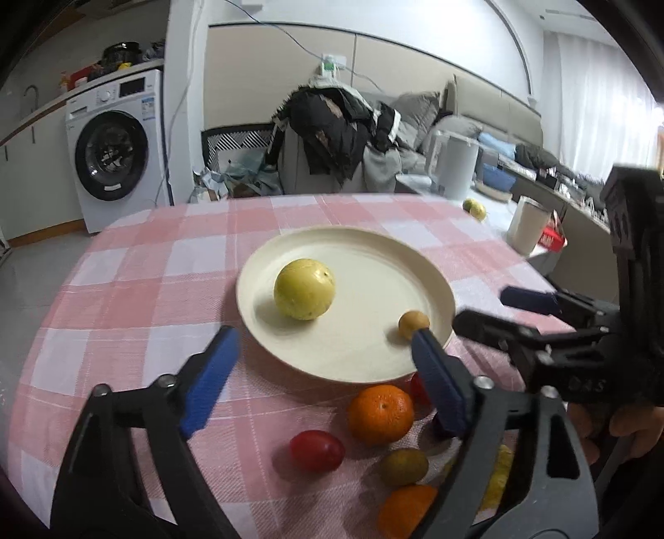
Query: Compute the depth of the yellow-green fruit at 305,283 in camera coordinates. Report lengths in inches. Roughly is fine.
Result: approx. 7 in
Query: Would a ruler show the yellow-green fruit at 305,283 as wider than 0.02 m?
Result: yes
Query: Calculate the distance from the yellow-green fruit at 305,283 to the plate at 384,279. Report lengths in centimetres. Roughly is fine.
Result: approx. 11 cm
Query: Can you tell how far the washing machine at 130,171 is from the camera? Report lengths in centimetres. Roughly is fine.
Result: approx. 99 cm
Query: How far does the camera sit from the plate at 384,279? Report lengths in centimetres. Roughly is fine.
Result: approx. 26 cm
